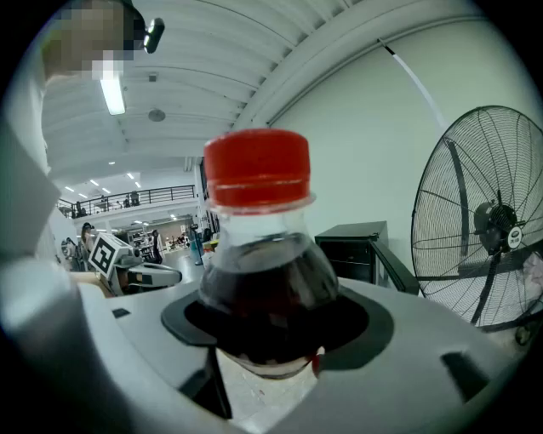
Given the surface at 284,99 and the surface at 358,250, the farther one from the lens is the surface at 284,99.
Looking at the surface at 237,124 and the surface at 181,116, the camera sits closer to the surface at 181,116.
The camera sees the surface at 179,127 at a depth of 1.55 m.
